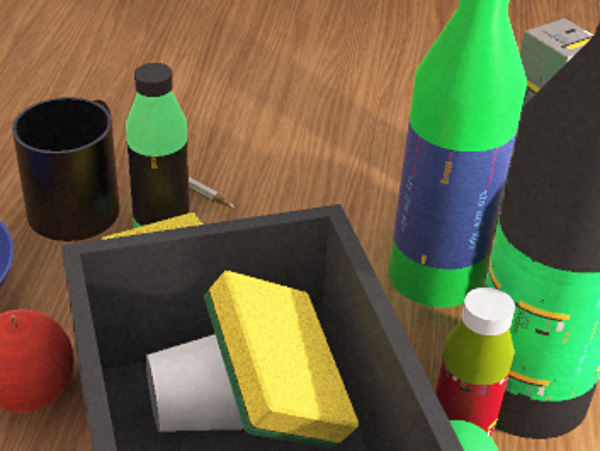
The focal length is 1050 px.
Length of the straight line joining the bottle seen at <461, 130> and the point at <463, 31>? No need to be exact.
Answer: Approx. 7 cm
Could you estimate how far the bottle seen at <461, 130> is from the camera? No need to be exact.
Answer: Approx. 75 cm
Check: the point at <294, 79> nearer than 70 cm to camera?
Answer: No
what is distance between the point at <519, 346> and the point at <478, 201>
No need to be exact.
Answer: Approx. 13 cm
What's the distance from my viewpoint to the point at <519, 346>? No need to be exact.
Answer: Approx. 71 cm
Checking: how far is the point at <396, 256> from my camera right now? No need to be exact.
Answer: Approx. 85 cm
